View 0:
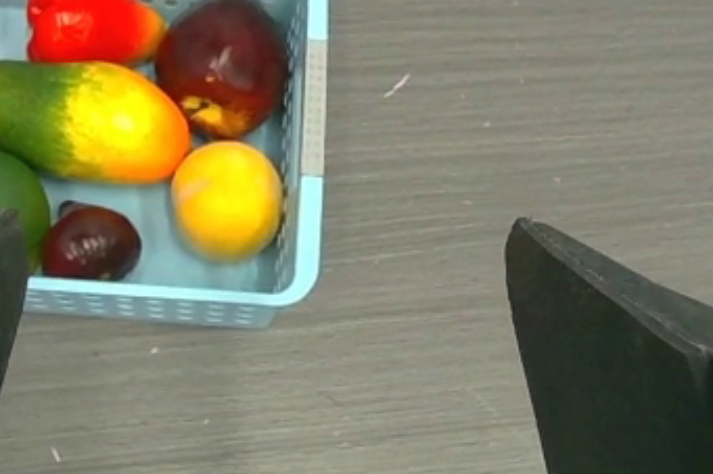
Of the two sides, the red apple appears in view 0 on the left.
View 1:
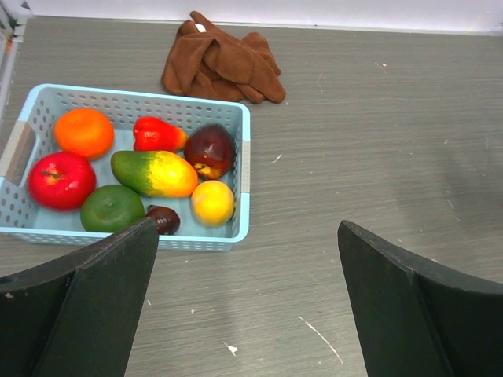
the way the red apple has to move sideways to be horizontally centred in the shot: right.
